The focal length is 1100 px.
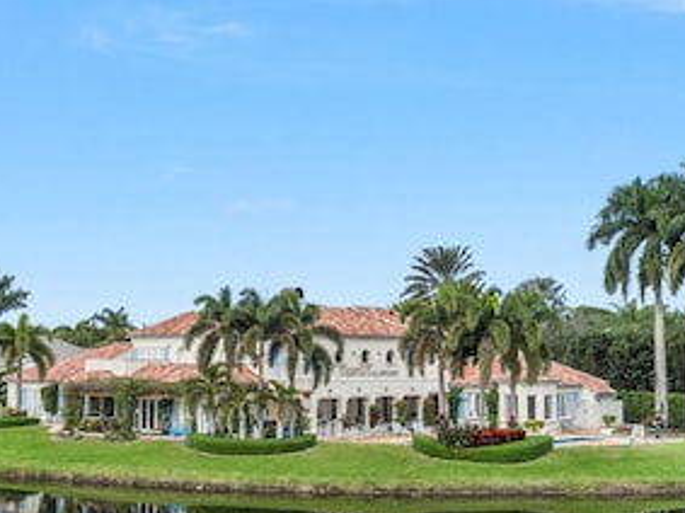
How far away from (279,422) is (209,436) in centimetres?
397

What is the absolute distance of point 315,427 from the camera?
67678 millimetres

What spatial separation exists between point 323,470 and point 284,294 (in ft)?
36.5

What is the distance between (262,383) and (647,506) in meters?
22.2

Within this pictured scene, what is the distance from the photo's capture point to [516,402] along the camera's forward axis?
7047cm

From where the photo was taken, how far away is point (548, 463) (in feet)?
187

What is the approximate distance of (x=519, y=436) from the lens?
194 feet

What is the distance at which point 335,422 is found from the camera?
68.6m

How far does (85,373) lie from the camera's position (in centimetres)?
7539

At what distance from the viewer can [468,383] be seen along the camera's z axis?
244 feet

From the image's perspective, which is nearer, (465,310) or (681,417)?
(465,310)

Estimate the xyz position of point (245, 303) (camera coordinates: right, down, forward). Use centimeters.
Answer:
(-546, 268, 6207)

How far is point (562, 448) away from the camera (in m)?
60.4

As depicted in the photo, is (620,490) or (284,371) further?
(284,371)

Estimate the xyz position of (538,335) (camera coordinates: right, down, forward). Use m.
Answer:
(10.22, 4.12, 57.49)

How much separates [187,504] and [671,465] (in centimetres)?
2487

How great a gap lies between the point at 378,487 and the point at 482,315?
34.9 ft

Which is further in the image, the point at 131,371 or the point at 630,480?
the point at 131,371

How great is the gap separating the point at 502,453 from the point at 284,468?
1123cm

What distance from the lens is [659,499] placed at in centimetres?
5260

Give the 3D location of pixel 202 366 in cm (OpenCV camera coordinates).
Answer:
(-790, 620, 6165)
